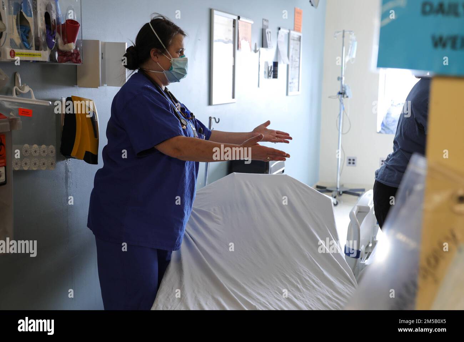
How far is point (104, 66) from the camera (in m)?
1.887
